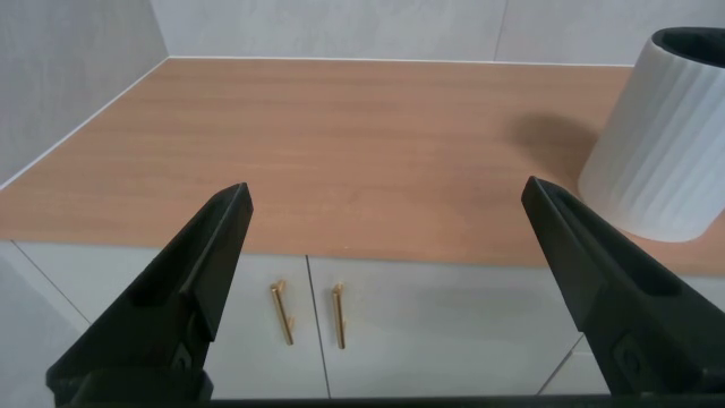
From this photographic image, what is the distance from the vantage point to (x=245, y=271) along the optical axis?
453 mm

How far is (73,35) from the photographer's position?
60.9cm

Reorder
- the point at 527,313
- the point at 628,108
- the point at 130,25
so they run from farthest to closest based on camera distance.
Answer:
the point at 130,25 → the point at 527,313 → the point at 628,108

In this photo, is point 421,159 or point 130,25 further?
point 130,25

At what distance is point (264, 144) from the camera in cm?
58.0

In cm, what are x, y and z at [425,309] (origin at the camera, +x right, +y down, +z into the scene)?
(9.0, 14.0, 51.0)

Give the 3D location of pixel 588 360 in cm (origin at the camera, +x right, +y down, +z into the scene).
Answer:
(38.8, 26.0, 61.9)

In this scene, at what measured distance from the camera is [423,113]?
66.0 centimetres

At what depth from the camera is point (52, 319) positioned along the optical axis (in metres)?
0.588

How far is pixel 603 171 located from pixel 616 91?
416 mm

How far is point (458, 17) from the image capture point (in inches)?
31.06

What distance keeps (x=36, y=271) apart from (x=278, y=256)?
35.7 centimetres

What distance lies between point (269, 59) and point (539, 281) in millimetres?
740

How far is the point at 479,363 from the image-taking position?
2.106 ft

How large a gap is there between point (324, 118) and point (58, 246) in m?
0.416

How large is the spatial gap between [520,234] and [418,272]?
0.420 feet

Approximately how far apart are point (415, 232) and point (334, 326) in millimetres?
225

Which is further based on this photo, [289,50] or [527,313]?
[289,50]

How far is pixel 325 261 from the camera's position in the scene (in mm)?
434

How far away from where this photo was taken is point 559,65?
33.19 inches

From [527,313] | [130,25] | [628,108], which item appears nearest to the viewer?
[628,108]

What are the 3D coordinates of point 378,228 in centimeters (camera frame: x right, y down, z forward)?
(2.2, 2.4, 44.0)

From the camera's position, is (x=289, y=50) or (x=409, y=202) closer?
(x=409, y=202)
